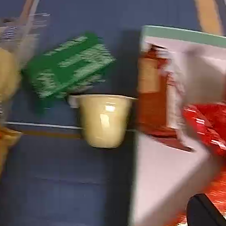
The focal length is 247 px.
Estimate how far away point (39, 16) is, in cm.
25.2
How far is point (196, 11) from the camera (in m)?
0.242
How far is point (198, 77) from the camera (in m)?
0.210
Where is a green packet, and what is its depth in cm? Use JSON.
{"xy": [71, 69], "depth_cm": 19.6}
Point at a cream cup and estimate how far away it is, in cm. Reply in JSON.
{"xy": [105, 119], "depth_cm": 17.5}
